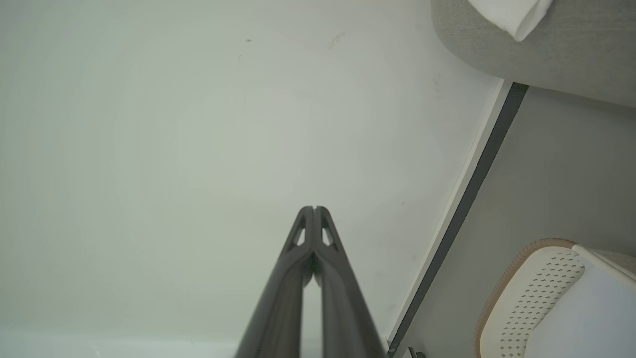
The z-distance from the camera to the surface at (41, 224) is 609 mm.
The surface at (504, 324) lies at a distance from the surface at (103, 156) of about 896 mm.
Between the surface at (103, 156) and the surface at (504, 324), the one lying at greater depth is the surface at (103, 156).
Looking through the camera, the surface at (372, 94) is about 507 mm away.
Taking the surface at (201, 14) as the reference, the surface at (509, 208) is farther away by 125 mm.
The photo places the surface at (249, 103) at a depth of 503 mm.
